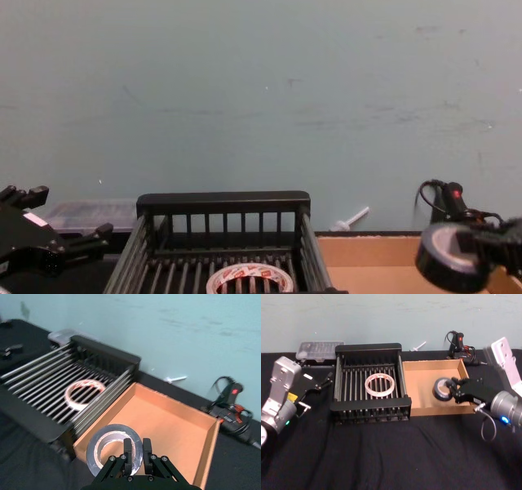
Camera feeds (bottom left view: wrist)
### How far off is the silver tape at x=115, y=449 from the brown box at x=163, y=416? (Unit: inches) Tell me briefly.
roughly 5.3 inches

### Can you tell how far point x=116, y=465 is from the camera? (Unit: inches) Tell me briefly.
5.7 inches or so.

### Which is farther out, the brown box at x=163, y=416 or the silver tape at x=115, y=449? Tell me briefly.
Probably the brown box.

